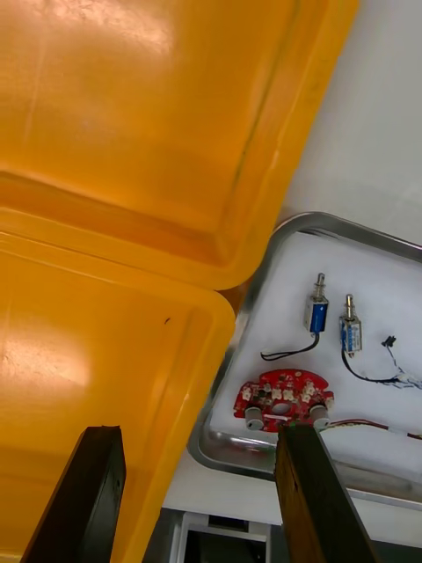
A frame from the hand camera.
The board @ (283, 398) appears at a camera distance of 321 millimeters.
The spot at (352, 203) appears at a camera distance of 276 millimeters.
The spot at (109, 369) appears at a camera distance of 315 millimeters.
The spot at (345, 161) appears at a camera distance of 265 millimeters.
